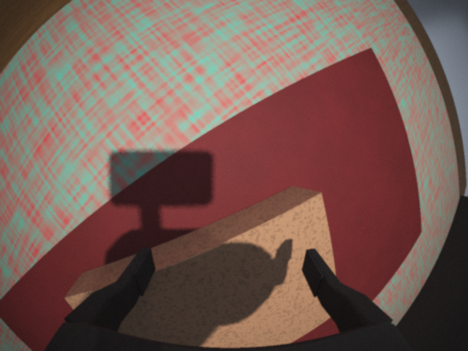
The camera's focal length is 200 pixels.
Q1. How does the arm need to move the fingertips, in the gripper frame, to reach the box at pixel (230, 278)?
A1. right: 1 millimetre, then down: 19 millimetres, then forward: 9 millimetres

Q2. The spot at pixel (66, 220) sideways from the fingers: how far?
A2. left: 124 millimetres

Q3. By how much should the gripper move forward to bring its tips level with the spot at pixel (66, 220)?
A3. 21 millimetres

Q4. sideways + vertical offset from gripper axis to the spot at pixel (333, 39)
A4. right: 113 millimetres, then up: 171 millimetres

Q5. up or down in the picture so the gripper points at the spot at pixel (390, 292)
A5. down

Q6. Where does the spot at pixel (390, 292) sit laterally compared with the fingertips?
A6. right: 280 millimetres

